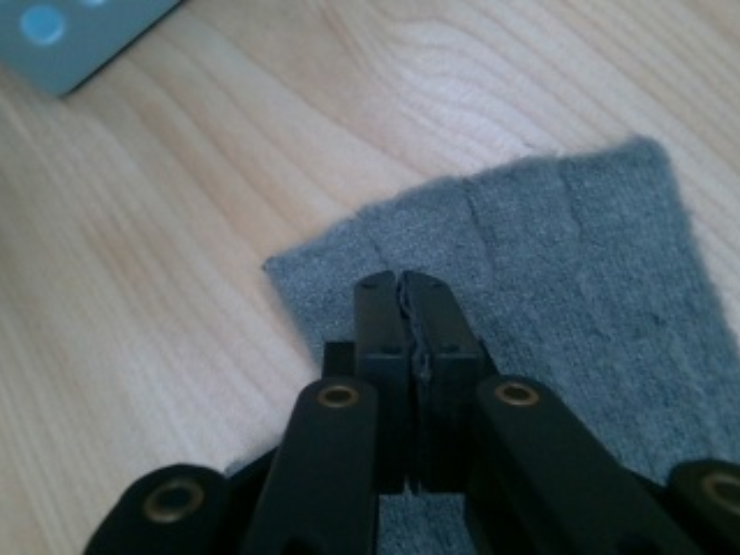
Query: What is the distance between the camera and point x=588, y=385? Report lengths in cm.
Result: About 9.4 cm
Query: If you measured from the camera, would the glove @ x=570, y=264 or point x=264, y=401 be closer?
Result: The glove @ x=570, y=264
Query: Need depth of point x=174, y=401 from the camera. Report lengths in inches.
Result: About 4.7 in
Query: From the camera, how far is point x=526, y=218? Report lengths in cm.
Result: About 9.9 cm
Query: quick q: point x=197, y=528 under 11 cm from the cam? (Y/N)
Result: Y
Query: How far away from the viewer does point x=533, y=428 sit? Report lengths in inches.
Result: About 2.4 in
